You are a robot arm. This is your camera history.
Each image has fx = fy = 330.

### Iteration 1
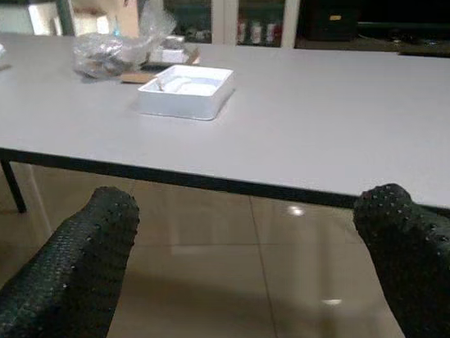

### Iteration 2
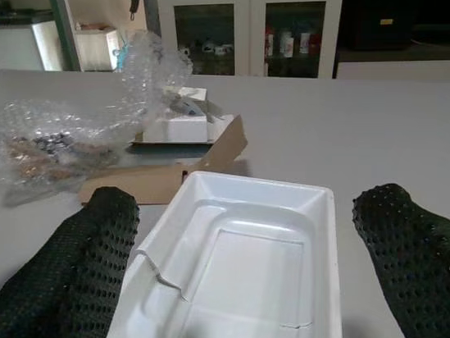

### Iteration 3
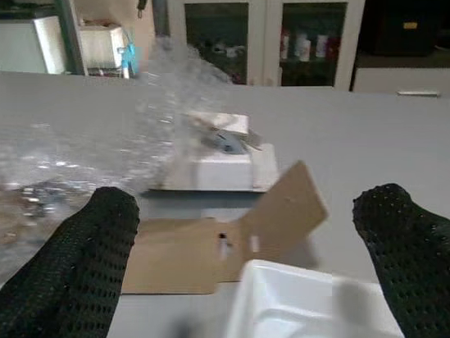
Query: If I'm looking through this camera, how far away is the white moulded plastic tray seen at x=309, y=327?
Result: 16.3 cm
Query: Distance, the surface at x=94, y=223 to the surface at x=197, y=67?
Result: 17.5 cm
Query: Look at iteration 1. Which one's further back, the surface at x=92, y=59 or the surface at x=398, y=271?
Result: the surface at x=92, y=59
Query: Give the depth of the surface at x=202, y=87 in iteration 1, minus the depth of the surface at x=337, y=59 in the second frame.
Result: -73.4 cm
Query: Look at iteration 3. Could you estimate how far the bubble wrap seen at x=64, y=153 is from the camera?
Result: 22.5 cm
